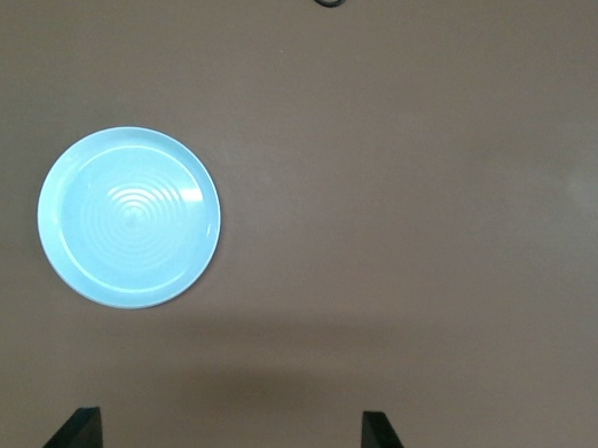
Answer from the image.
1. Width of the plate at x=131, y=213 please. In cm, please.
Best guess: 18.8 centimetres.
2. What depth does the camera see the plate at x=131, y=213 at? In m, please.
Around 0.467 metres.
